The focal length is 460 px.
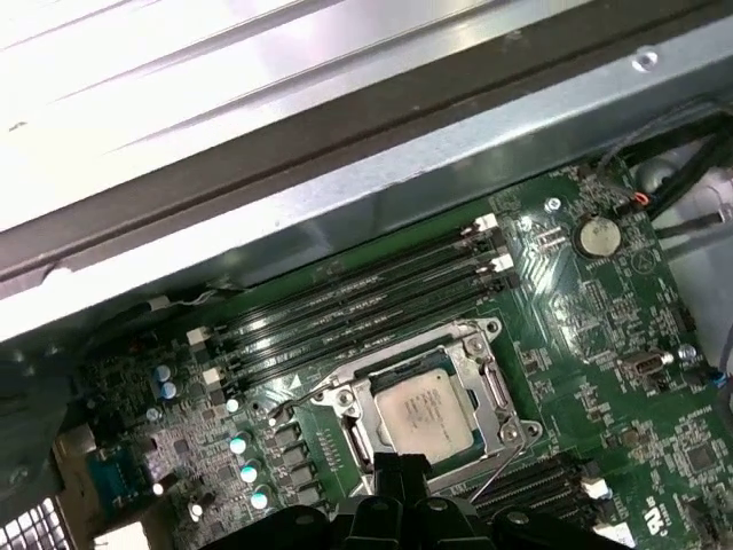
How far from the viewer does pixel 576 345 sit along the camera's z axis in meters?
0.23

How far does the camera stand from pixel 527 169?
208 millimetres

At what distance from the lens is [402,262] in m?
0.23

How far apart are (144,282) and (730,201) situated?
11.66 inches

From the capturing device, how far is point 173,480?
0.744 feet

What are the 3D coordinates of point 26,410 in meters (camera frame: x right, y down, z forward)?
(-0.122, 0.047, 0.162)

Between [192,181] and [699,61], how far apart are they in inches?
3.78

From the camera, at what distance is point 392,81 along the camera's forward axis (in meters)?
0.08

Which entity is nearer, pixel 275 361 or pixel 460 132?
pixel 460 132

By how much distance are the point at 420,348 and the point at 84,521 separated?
0.570 feet

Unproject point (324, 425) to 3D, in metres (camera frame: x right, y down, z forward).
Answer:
(-0.020, 0.073, 0.229)

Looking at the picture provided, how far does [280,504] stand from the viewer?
0.23 m

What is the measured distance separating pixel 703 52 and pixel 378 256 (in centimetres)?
16.0

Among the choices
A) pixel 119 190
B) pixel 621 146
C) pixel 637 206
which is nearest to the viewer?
pixel 119 190

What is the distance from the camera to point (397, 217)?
0.662ft

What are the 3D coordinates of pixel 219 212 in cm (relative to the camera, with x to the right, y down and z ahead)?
(-2.6, -1.3, 8.3)

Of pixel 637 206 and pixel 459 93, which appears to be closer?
pixel 459 93

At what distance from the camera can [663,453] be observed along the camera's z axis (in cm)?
22.7

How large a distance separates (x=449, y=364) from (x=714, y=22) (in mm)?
169

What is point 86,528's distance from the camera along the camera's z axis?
0.20m

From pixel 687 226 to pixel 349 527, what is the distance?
24.5 centimetres

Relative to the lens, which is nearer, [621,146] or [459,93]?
[459,93]

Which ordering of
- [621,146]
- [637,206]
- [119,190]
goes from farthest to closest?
[637,206]
[621,146]
[119,190]
